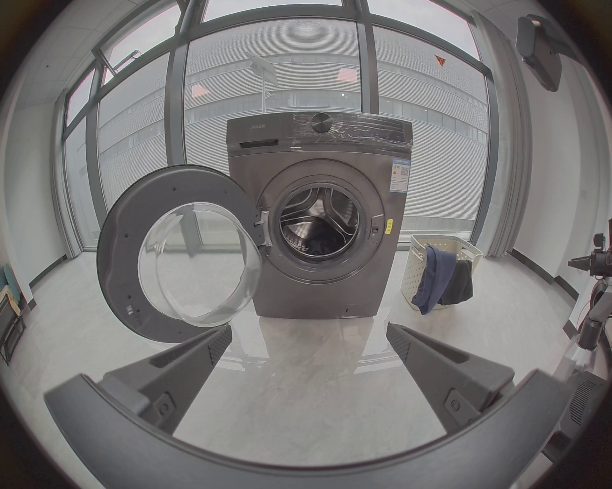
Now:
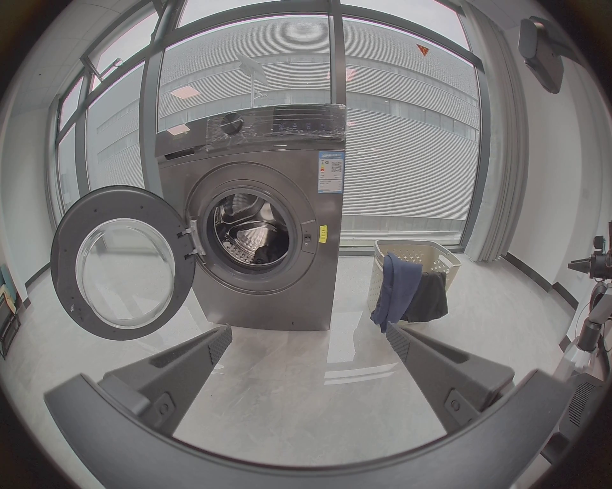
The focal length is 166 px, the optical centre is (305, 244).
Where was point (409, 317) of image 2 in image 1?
[443, 301]
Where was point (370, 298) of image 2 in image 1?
[406, 287]
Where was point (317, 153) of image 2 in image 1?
[392, 159]
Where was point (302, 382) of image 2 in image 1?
[364, 362]
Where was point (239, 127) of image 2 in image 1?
[329, 127]
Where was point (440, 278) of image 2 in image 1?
[468, 266]
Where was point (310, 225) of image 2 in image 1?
[379, 219]
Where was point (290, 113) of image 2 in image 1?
[372, 122]
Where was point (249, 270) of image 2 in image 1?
[312, 261]
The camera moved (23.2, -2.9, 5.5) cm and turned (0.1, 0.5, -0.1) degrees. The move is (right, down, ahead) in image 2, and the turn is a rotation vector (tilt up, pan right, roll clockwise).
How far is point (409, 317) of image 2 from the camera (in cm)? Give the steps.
Match in image 1: (443, 301)
Lens distortion: too large to triangulate
Estimated depth ≈ 59.5 cm
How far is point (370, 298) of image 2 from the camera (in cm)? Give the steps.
Match in image 1: (406, 287)
Lens distortion: too large to triangulate
Estimated depth ≈ 79.1 cm
